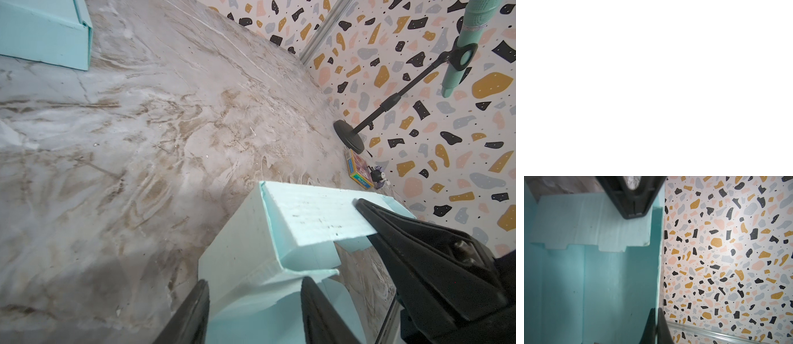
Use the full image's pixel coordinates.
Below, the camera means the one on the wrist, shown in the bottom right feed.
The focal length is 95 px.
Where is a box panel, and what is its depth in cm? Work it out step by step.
Location: (589, 226)
Endpoints: (590, 244), (592, 193)
Apparent size = sqrt((592 - 590)^2 + (244 - 193)^2) = 51 px
True size: about 3.9 cm
Depth = focal length * true size / apparent size = 95 * 3.9 / 51 = 7.3 cm
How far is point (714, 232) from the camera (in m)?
0.572
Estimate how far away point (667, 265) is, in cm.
69.2
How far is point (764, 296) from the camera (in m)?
0.583
